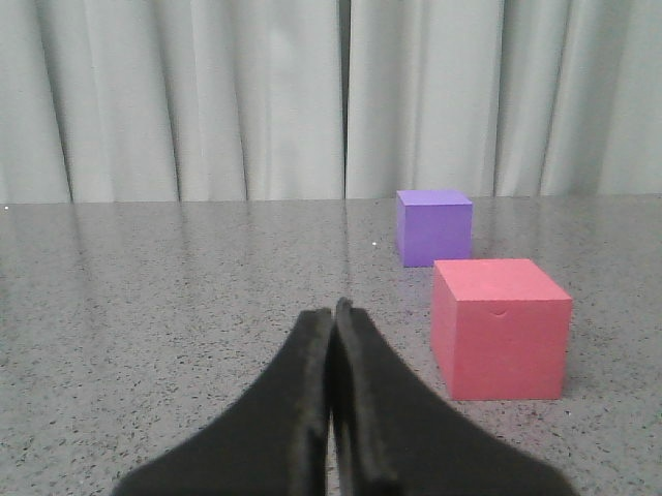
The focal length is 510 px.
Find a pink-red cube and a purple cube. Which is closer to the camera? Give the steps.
Pink-red cube: pixel (502, 312), depth ≈ 26.5 cm
Purple cube: pixel (432, 216), depth ≈ 45.6 cm
Compare the depths: 26.5 < 45.6
Answer: pink-red cube
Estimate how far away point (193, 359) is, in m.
0.328
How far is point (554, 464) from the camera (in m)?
0.233
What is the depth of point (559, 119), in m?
0.700
